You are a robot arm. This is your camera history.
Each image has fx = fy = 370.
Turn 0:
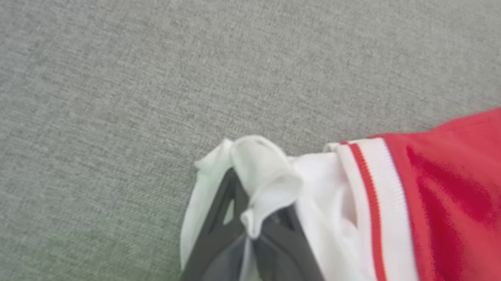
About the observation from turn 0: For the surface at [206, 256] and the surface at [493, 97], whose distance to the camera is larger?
the surface at [493, 97]
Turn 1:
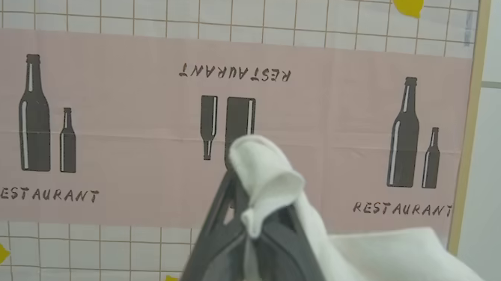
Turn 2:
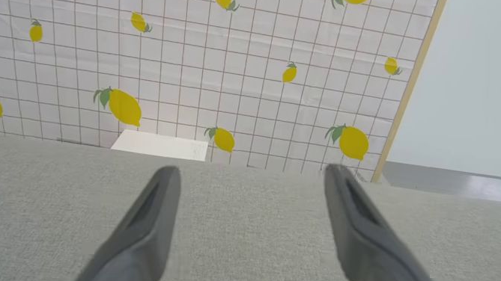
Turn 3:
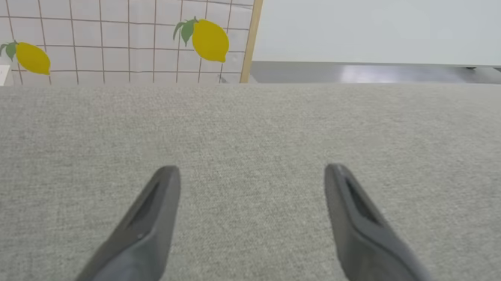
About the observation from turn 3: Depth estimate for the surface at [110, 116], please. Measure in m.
0.201 m
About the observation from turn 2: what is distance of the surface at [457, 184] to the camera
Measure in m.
1.231 m
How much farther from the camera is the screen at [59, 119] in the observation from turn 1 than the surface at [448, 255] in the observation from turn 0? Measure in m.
0.440 m
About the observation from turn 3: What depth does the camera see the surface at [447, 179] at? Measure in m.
0.206 m
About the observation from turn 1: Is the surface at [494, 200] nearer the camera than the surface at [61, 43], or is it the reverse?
the surface at [61, 43]
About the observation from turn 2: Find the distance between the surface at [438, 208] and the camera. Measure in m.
0.426 m
